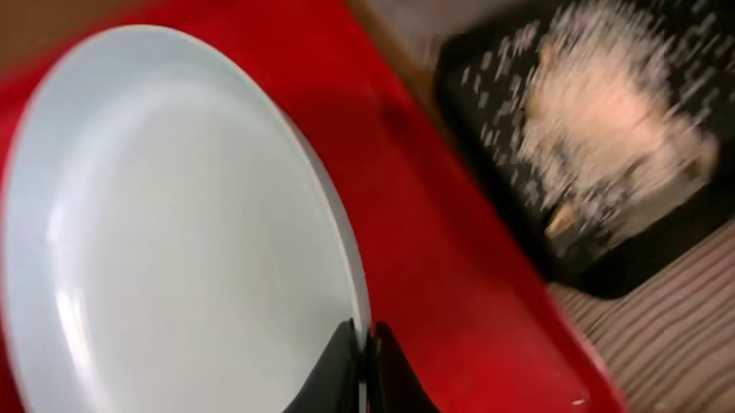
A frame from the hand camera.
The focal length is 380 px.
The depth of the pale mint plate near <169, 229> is fifteen centimetres.
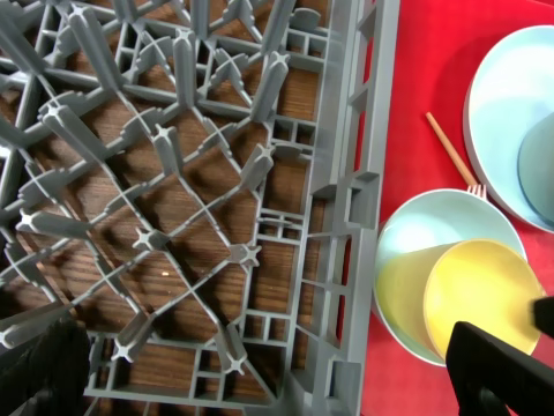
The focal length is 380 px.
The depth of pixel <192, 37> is nineteen centimetres.
